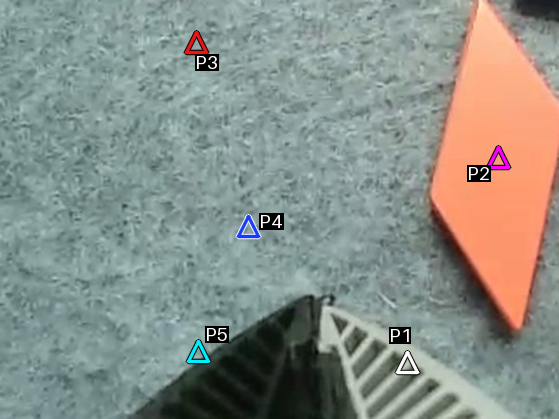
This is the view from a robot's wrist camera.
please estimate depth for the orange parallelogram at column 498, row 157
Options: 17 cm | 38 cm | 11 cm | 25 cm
17 cm
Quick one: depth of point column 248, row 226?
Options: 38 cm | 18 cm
18 cm
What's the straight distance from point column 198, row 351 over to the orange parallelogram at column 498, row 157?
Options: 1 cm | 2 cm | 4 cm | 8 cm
8 cm
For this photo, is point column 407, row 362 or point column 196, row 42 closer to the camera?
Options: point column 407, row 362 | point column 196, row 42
point column 407, row 362
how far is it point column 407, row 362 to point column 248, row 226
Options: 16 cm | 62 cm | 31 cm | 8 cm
8 cm
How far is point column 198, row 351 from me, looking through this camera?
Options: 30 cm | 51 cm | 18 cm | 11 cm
18 cm
